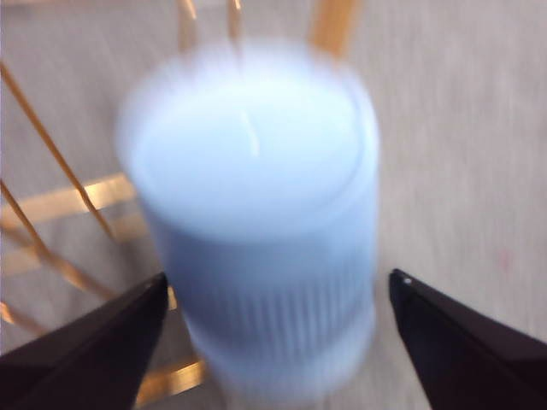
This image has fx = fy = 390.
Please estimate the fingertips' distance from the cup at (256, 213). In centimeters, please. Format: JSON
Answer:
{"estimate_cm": 5.1}
